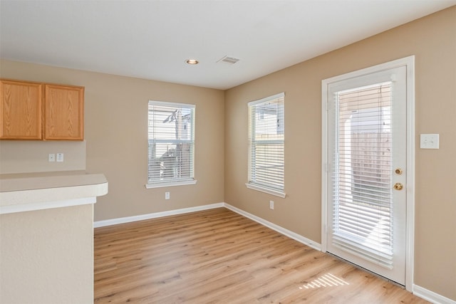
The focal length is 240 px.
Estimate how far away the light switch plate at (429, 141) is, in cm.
206.4
